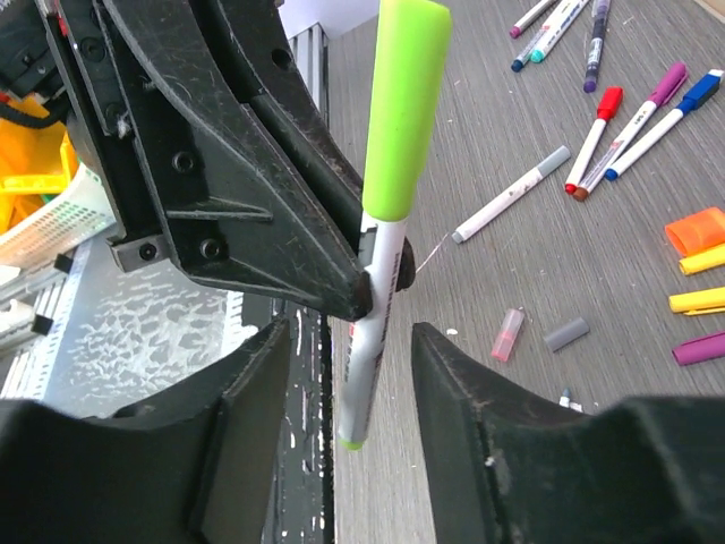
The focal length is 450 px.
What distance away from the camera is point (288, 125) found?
0.12 metres

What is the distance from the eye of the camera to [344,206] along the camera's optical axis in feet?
0.38

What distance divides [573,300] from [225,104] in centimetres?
29.4

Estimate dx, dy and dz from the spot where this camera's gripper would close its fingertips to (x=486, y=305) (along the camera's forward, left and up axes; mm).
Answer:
(211, -108, -5)

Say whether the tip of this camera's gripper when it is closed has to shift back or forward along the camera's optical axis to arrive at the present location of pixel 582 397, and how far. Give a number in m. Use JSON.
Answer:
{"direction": "forward", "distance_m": 0.148}

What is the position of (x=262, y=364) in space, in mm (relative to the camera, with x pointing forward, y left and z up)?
(105, 22, -21)

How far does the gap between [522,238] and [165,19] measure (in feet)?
1.04

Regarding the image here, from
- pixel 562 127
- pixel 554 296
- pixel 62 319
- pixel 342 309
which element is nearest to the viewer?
pixel 342 309

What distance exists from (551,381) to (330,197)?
0.848 feet

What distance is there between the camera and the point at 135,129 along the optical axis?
133 millimetres

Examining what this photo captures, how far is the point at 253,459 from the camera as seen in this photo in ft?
0.32

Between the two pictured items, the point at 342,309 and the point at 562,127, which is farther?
the point at 562,127

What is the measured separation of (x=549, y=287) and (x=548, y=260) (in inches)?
0.93

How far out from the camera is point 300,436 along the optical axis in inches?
15.34

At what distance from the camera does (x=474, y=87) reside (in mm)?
477

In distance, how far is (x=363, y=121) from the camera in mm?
546

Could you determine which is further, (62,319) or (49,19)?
(62,319)

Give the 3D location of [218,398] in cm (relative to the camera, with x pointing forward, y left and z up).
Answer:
(8.2, 2.5, -2.2)

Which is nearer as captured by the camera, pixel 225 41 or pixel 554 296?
pixel 225 41

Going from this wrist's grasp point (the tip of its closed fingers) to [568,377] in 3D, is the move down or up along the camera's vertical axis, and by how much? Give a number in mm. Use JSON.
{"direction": "down", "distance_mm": 52}

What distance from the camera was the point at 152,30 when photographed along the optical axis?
4.62 inches

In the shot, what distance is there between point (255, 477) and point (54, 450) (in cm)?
6.7

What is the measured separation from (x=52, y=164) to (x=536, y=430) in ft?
3.01

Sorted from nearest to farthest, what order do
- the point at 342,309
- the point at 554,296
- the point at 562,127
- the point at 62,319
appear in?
the point at 342,309 < the point at 554,296 < the point at 562,127 < the point at 62,319

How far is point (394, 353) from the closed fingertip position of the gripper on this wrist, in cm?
24.0

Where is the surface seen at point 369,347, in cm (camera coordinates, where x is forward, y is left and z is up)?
(12.1, -0.4, -1.9)

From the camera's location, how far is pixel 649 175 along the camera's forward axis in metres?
0.34
